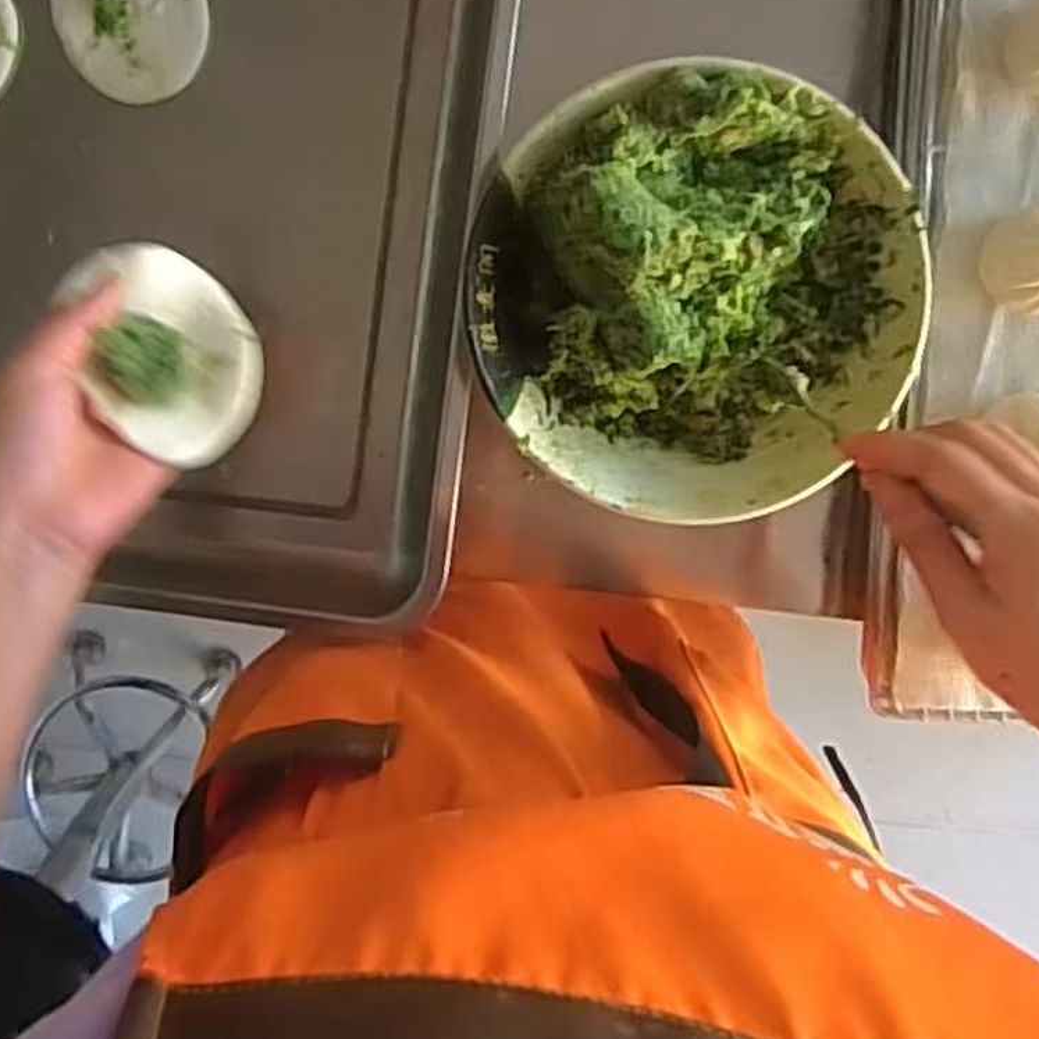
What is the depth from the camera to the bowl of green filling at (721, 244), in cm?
47.8
